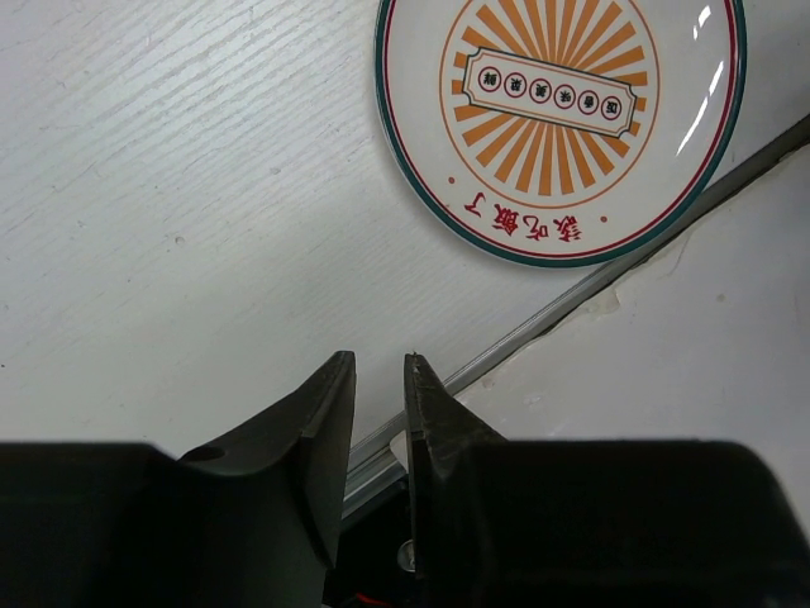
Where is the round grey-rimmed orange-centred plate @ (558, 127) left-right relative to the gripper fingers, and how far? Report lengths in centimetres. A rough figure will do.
About 8cm right.
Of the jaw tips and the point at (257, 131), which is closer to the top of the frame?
The point at (257, 131) is closer to the top edge than the jaw tips.
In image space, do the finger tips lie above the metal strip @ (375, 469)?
Yes.
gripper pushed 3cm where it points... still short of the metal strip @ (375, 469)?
No.
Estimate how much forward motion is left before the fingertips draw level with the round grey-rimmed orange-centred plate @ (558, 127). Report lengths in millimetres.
Close to 137mm.
